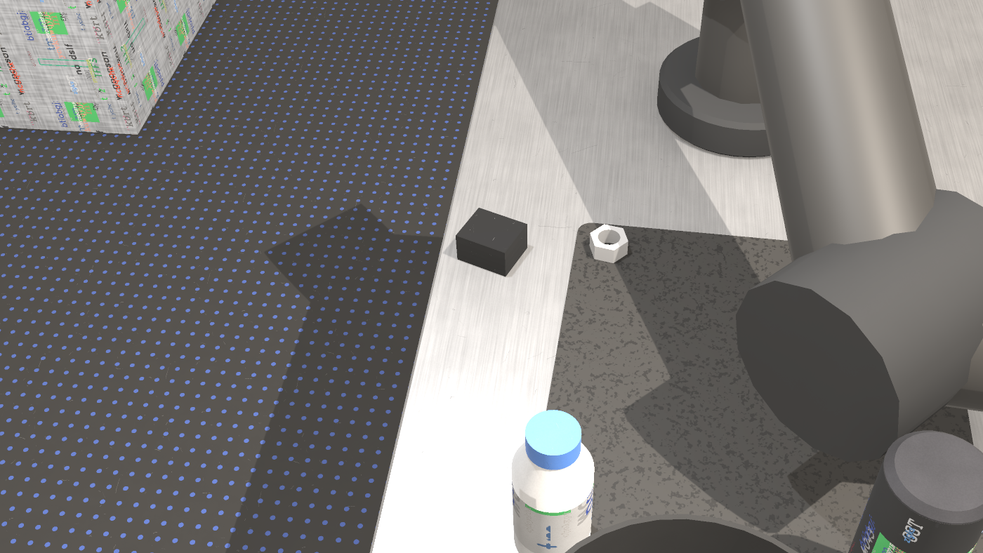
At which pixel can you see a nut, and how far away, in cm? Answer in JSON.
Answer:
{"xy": [609, 237], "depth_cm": 82.1}

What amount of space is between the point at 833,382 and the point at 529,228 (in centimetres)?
32.9

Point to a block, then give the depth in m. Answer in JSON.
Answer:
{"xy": [491, 241], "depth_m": 0.794}

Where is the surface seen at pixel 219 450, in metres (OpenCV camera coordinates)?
(-0.414, 0.265, 1.641)

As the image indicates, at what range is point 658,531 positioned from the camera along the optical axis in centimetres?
54.9

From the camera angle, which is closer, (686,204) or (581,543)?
(581,543)

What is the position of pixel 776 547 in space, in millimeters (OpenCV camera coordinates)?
(140, 133, 530)

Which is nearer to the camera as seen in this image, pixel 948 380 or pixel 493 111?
pixel 948 380

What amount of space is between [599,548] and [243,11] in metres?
2.23

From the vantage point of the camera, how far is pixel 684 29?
3.389ft

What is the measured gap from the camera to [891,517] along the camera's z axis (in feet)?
1.70

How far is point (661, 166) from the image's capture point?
35.00 inches

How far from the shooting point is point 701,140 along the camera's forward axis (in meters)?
0.89

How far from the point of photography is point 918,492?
1.650ft

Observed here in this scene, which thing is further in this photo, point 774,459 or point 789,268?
point 774,459

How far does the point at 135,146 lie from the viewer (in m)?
2.19

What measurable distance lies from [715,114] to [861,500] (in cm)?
35.1

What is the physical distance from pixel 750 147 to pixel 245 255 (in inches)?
49.27

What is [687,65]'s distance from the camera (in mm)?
929
